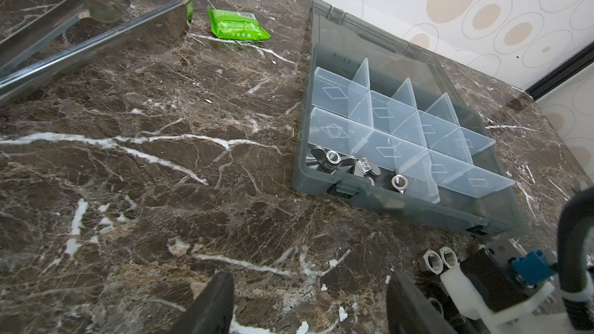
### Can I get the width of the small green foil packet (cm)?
approximately 3.6 centimetres

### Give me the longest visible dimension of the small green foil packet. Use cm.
approximately 7.4 centimetres

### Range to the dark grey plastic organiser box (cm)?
approximately 46.6 centimetres

